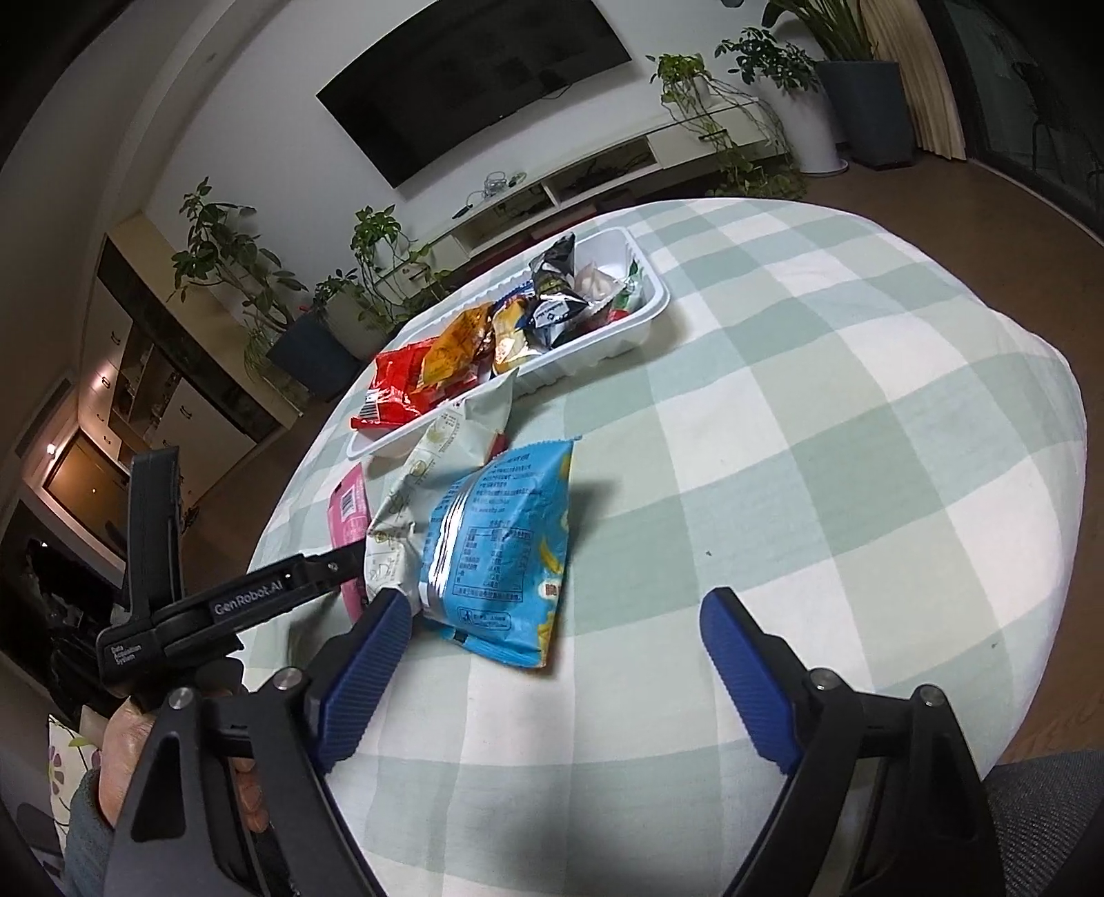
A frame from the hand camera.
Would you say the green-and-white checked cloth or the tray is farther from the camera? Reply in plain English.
The tray.
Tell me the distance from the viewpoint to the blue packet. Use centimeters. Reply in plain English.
I'd estimate 16.3cm.
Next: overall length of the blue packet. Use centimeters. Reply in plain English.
Estimated 9.1cm.
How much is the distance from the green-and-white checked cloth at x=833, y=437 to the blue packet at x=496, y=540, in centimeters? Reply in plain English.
Roughly 14.6cm in a straight line.
